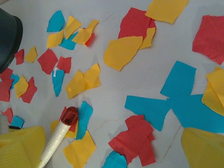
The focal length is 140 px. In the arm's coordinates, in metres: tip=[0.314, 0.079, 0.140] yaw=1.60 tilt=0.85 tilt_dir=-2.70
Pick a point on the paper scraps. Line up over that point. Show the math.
Paper scraps: at (75, 84)
Going straight down, the gripper lands at: (147, 129)
Offset right in the image ≈ -0.143 m
Offset up in the image ≈ 0.087 m
Image right, in the arm's axes = (cos(yaw), sin(yaw)) = (cos(1.60), sin(1.60)) = (-0.029, 1.000)
Image up, in the arm's axes = (-sin(yaw), cos(yaw)) = (-1.000, -0.029)
Move = offset right × image right + offset up × image up = -0.143 × (-0.029, 1.000) + 0.087 × (-1.000, -0.029) = (-0.083, -0.146) m
New position = tip + move = (0.314, 0.079) + (-0.083, -0.146) = (0.231, -0.067) m
Distance to move = √((-0.083)² + (-0.146)²) = 0.168 m
Lined up before moving (within 0.02 m)? 0.168 ≥ 0.02, so no
